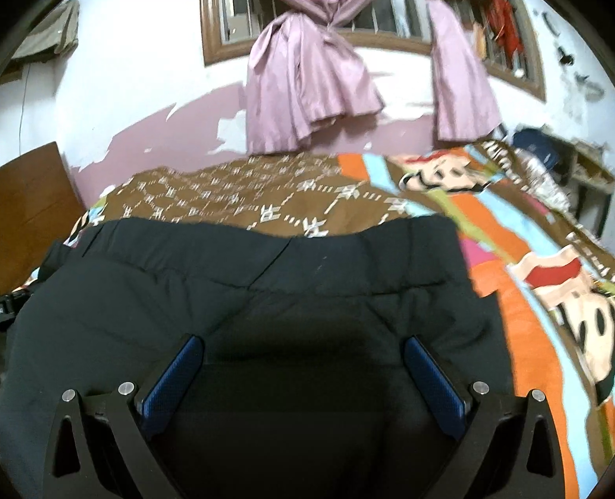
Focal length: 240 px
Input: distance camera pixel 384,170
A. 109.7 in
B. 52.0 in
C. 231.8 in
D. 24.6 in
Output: D
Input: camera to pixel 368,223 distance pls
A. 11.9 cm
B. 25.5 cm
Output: B
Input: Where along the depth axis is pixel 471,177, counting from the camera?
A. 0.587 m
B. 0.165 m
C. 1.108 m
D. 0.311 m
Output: A
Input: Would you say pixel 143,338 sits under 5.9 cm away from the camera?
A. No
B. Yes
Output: A
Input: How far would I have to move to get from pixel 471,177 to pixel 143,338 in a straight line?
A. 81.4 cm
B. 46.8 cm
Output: A
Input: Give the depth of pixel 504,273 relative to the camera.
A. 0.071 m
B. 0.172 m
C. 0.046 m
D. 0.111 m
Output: B
